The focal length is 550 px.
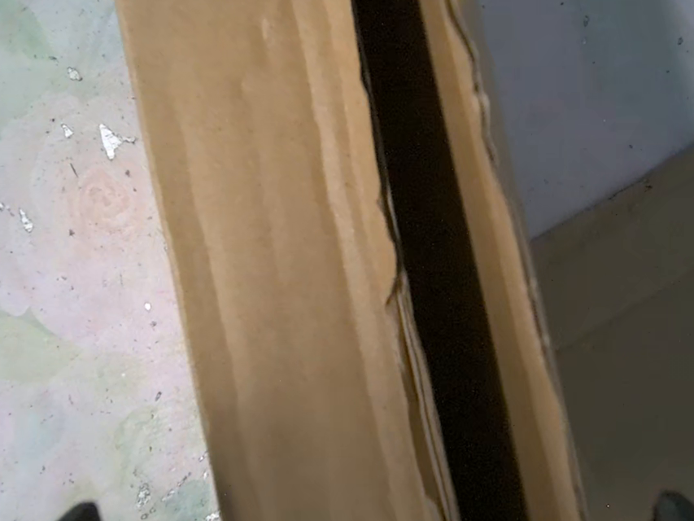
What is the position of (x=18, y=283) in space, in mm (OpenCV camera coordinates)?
(-161, 10, 280)

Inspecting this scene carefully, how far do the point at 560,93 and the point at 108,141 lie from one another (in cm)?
22.6

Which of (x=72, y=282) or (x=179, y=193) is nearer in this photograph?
(x=179, y=193)

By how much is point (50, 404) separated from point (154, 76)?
0.231 metres

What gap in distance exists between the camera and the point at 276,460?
10.9cm

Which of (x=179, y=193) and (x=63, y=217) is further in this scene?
(x=63, y=217)

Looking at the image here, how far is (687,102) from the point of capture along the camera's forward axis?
0.265 meters

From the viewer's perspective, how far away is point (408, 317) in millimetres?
106

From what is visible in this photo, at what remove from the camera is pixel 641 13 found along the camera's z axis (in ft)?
0.862

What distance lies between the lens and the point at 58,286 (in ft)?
0.917

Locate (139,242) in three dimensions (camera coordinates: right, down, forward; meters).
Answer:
(-0.101, -0.009, 0.277)

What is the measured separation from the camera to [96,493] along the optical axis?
0.287 meters

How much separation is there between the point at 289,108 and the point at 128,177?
0.197 metres

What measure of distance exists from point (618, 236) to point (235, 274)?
0.227 m

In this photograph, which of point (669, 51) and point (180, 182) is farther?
point (669, 51)

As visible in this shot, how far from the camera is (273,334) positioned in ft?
0.351

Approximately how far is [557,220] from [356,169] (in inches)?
7.77

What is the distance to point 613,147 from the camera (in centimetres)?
26.8

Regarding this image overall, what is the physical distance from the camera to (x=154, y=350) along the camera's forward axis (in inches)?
11.05

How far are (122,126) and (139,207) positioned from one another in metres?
0.038

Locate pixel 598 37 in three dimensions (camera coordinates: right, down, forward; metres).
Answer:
(0.127, -0.105, 0.264)
